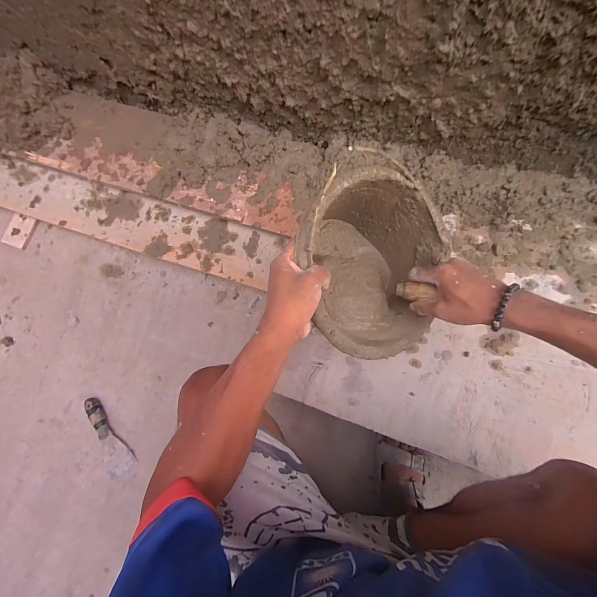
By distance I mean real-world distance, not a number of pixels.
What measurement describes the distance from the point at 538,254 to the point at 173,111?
92.2 cm

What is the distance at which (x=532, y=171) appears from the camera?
0.592 metres

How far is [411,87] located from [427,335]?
18.12 inches

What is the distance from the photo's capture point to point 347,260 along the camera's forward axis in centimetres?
45.5

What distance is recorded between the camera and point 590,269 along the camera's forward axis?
51.9cm

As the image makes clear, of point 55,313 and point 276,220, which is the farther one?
point 55,313

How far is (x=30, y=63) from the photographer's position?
740 mm

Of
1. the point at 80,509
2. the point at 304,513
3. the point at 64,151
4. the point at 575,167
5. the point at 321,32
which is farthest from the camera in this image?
the point at 64,151

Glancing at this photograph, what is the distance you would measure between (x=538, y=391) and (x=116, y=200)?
3.315 ft

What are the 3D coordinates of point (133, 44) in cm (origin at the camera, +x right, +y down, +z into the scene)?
(-36.0, -55.2, 61.7)

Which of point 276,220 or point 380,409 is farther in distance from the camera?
point 276,220

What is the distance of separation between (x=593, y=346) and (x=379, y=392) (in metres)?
0.312

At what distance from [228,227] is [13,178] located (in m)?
0.600

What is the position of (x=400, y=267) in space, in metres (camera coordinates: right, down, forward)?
(0.178, -0.055, 0.495)

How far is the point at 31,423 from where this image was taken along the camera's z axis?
706 millimetres

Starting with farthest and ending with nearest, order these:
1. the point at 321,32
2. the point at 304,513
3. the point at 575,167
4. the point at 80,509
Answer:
the point at 80,509, the point at 575,167, the point at 321,32, the point at 304,513

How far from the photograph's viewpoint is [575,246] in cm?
53.9

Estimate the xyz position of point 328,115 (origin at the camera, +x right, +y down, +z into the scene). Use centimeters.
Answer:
(6.8, -40.6, 62.9)

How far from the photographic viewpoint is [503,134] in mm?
552

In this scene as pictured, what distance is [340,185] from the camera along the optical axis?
344mm

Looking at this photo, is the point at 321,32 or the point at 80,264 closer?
the point at 321,32

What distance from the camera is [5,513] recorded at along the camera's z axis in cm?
62.3

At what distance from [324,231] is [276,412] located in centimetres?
44.1
